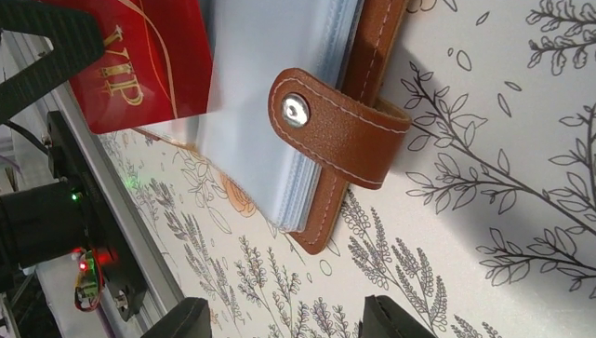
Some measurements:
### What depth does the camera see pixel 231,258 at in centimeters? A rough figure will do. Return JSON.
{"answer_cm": 20}

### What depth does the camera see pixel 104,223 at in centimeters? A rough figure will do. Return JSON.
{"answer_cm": 31}

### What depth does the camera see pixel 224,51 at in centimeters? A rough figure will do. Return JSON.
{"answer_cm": 14}

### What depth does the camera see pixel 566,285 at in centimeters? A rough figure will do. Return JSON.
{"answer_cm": 9}

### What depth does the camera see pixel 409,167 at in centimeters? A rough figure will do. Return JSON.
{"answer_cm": 11}

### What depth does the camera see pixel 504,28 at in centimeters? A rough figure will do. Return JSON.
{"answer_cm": 9}

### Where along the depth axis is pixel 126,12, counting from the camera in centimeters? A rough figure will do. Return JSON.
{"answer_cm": 14}

